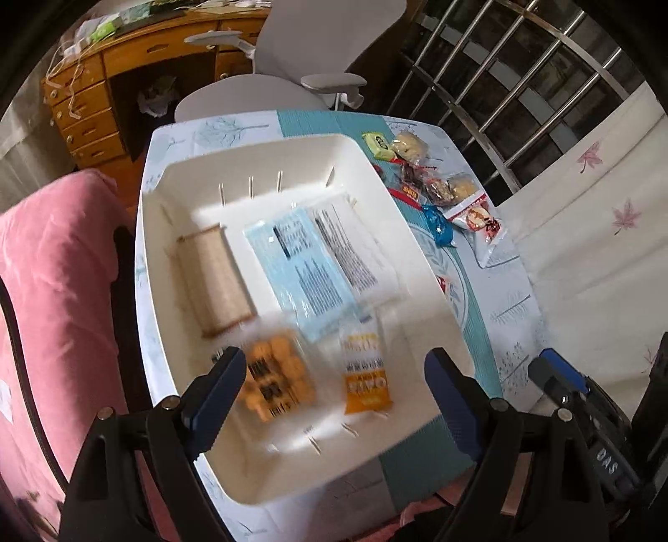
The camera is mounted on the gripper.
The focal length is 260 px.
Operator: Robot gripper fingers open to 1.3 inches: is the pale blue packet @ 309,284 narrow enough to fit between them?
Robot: No
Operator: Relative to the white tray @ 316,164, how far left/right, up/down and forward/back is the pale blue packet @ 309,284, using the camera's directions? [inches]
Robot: left by 0.1, then down by 6.1, then back by 1.9
